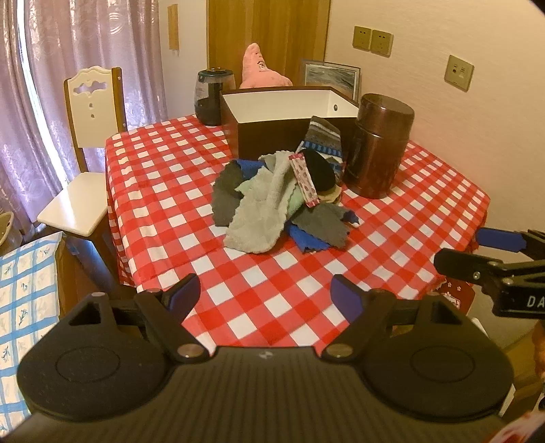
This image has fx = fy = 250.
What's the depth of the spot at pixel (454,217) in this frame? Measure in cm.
46.1 centimetres
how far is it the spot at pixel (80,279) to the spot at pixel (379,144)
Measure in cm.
115.1 centimetres
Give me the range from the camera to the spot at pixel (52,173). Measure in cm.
119.1 centimetres
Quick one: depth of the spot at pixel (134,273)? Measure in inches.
13.3 inches
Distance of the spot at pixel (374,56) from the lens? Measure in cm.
71.0 centimetres
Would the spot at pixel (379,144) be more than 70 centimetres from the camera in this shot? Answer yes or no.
no
